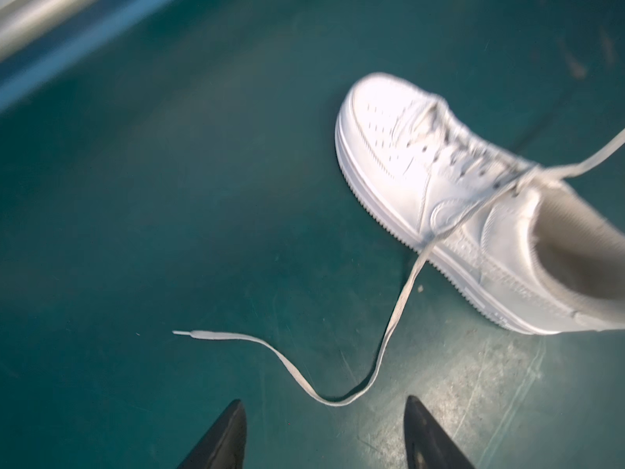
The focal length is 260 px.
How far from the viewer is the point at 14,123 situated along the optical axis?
334mm

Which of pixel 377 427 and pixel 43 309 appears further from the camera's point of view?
pixel 43 309

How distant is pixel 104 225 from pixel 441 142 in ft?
1.14

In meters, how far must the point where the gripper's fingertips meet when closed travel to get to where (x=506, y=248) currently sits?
0.17

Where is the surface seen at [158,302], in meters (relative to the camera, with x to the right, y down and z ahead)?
(-0.158, 0.066, 0.271)

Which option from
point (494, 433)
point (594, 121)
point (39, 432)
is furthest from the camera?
point (594, 121)

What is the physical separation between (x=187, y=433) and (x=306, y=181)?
0.26 metres

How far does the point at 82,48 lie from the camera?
34.4 cm

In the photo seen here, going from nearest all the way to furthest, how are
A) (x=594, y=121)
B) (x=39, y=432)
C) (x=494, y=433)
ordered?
(x=494, y=433), (x=39, y=432), (x=594, y=121)

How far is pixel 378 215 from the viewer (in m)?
0.27

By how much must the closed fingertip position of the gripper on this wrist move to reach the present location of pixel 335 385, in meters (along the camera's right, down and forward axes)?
(0.020, 0.077, 0.152)

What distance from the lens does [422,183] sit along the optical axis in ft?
0.74

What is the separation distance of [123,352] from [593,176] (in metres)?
0.52

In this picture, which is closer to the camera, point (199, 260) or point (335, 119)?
point (199, 260)

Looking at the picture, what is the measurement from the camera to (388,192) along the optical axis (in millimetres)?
245

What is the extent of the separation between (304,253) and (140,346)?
184mm

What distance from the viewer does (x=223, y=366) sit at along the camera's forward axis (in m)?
0.25

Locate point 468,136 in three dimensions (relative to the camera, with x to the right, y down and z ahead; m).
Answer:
(0.122, -0.070, 0.208)

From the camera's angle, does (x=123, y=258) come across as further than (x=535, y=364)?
Yes

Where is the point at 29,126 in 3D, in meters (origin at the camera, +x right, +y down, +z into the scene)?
(-0.331, -0.117, 0.331)

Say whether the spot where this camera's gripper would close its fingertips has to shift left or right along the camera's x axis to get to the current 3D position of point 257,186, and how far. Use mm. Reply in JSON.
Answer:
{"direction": "left", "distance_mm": 63}

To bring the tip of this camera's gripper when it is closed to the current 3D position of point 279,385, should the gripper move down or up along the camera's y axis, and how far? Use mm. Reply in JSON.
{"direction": "down", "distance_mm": 78}

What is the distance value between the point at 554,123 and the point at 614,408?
0.909 ft

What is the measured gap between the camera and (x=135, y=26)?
359 millimetres

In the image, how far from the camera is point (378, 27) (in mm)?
342

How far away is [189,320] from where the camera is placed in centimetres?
26.5
